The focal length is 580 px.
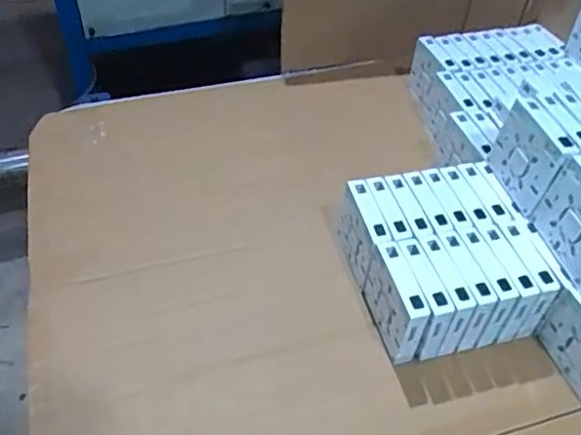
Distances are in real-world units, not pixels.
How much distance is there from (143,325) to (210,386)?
10.0 centimetres

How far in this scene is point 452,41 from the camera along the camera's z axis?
819mm

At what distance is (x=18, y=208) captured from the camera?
5.150ft

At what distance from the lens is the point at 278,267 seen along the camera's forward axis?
0.657 m

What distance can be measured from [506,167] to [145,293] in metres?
0.409

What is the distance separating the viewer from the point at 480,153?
2.159 feet

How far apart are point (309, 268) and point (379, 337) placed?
11.0 centimetres

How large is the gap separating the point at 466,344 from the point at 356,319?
10.9 centimetres

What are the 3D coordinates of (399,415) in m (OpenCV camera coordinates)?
(0.100, 0.180, 0.547)

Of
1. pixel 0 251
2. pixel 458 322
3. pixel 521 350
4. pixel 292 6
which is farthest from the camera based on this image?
pixel 0 251

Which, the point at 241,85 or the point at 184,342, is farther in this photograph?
the point at 241,85

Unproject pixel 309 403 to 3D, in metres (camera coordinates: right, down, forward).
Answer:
(0.017, 0.176, 0.562)

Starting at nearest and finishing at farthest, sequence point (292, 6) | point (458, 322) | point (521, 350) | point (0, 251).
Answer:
point (458, 322)
point (521, 350)
point (292, 6)
point (0, 251)

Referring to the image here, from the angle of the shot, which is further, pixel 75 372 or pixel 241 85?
pixel 241 85

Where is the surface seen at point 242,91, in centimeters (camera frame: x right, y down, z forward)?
(-7.6, -20.1, 90.8)

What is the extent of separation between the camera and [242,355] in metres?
0.593

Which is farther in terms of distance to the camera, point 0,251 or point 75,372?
point 0,251

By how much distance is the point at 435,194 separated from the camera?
61.6cm

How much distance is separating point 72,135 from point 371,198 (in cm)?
48.8

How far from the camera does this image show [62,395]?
0.544 metres

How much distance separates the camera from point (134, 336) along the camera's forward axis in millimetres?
602

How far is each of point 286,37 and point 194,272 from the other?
47.9cm

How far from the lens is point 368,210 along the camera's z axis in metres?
0.601
